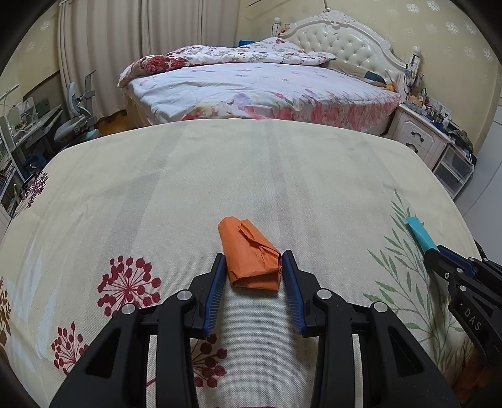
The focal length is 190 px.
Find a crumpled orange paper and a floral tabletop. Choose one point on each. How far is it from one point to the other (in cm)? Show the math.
Crumpled orange paper: at (249, 256), depth ≈ 11.3 cm
Floral tabletop: at (188, 175), depth ≈ 18.2 cm
Difference across the image ≈ 8.8 cm
Depth difference = 18.2 - 11.3 = 6.9 cm
Total distance = √(difference across the image² + depth difference²) = √(8.8² + 6.9²) = 11.2 cm
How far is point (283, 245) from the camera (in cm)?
13.9
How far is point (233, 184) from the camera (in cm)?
17.7
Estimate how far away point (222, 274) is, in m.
0.11
